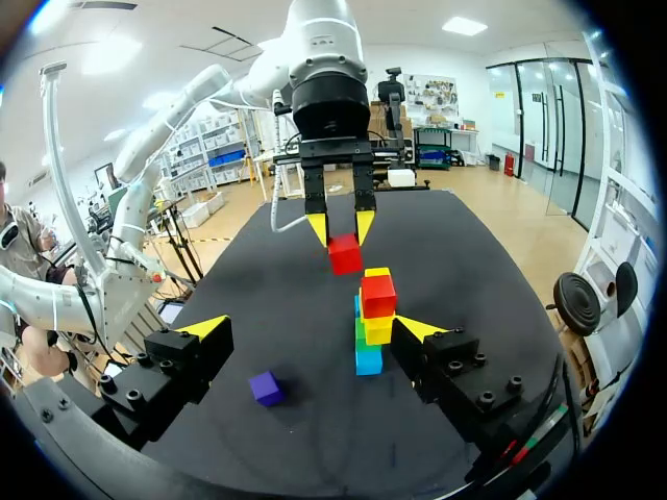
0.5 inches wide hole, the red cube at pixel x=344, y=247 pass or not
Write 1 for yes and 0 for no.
0
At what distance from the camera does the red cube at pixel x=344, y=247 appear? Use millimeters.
220 millimeters
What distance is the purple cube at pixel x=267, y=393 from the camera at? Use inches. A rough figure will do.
8 inches
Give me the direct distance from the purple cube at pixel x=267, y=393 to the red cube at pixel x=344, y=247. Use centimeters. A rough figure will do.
18 centimeters
